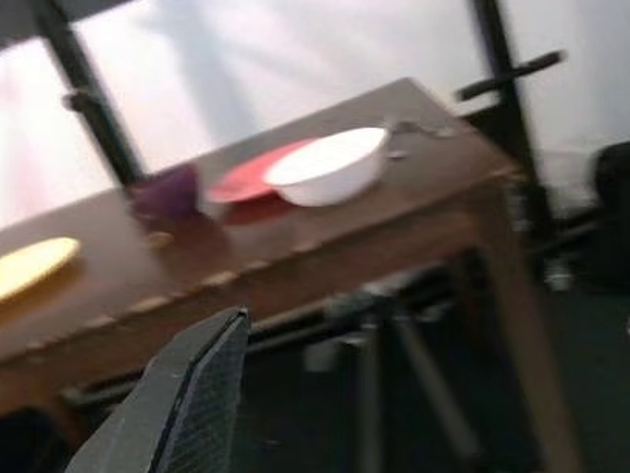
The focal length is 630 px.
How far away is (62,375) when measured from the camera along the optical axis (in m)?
0.65

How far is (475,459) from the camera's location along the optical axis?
0.93m

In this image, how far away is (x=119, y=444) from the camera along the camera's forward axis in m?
0.08

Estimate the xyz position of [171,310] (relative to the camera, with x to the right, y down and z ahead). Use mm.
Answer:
(-141, 74, 634)

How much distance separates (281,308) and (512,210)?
0.25m

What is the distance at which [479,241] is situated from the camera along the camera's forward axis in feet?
1.98

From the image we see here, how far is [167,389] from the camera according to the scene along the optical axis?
8.5 centimetres

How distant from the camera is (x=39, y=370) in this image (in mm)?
652

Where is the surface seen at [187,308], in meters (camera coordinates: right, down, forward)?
(-0.127, 0.072, 0.635)

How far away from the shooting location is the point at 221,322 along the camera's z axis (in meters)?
0.10

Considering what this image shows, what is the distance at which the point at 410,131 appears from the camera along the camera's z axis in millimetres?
833

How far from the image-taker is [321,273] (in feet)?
2.04

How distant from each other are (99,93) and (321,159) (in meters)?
0.71

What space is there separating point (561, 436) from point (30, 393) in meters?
0.58

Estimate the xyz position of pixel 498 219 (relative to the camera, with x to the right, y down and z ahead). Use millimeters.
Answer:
(177, -17, 591)

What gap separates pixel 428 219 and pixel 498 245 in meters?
0.07
